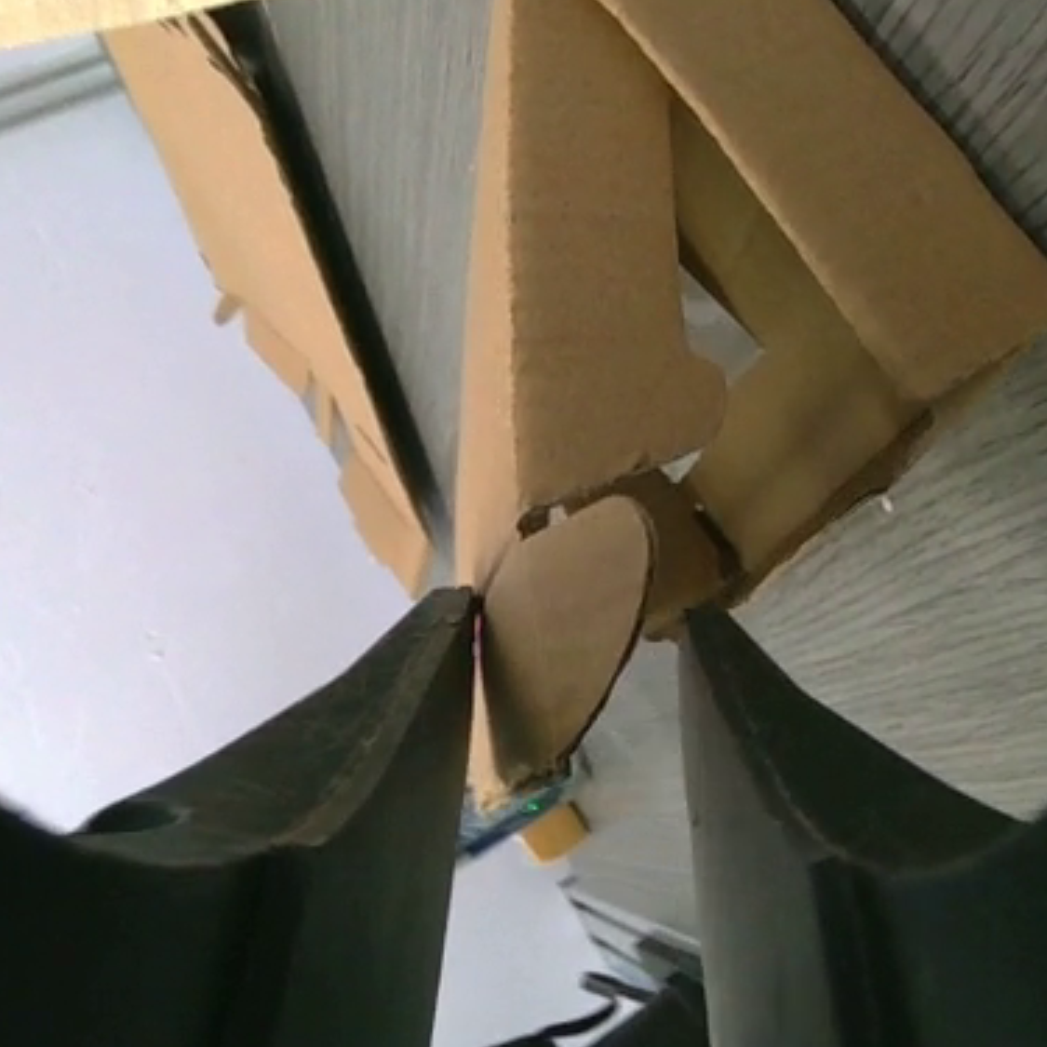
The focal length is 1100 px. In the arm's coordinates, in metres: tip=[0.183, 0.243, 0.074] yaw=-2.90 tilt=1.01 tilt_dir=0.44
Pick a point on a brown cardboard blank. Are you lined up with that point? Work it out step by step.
Brown cardboard blank: pixel (568, 593)
Where the gripper would land if lowered vertically: (917, 430)
Error right in the picture ≈ 0.003 m
Error up in the picture ≈ 0.020 m (measured in the arm's xy plane; from this camera angle, the point appears below the landing spot)
Picture right, in the arm's axes = (cos(yaw), sin(yaw)) = (cos(-2.90), sin(-2.90)) = (-0.971, -0.239)
Picture up, in the arm's axes = (-sin(yaw), cos(yaw)) = (0.239, -0.971)
Move = error right × picture right + error up × picture up = 0.003 × (-0.971, -0.239) + 0.020 × (0.239, -0.971) = (0.002, -0.020) m
New position = tip + move = (0.183, 0.243) + (0.002, -0.020) = (0.185, 0.223) m
Distance to move = √(0.002² + (-0.020)²) = 0.02010 m
Lined up (within 0.02 m)? 0.02010 ≥ 0.02, so no
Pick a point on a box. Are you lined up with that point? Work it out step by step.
Box: pixel (665, 177)
Where the gripper would land if lowered vertically: (917, 430)
Error right in the picture ≈ -0.035 m
Error up in the picture ≈ 0.035 m
Picture right, in the arm's axes = (cos(yaw), sin(yaw)) = (cos(-2.90), sin(-2.90)) = (-0.971, -0.239)
Picture up, in the arm's axes = (-sin(yaw), cos(yaw)) = (0.239, -0.971)
Move = error right × picture right + error up × picture up = -0.035 × (-0.971, -0.239) + 0.035 × (0.239, -0.971) = (0.042, -0.026) m
New position = tip + move = (0.183, 0.243) + (0.042, -0.026) = (0.225, 0.217) m
Distance to move = √(0.042² + (-0.026)²) = 0.049 m
Lined up (within 0.02 m)? 0.049 ≥ 0.02, so no
